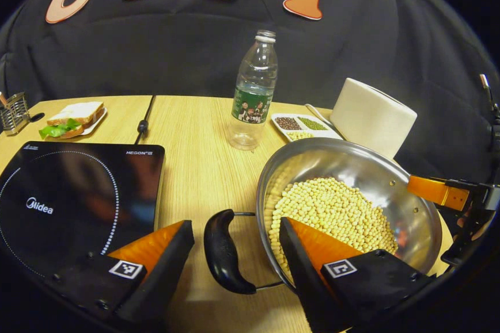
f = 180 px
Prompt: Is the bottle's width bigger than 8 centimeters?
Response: No.

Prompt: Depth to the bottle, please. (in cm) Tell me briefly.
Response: 26.4 centimeters, roughly.

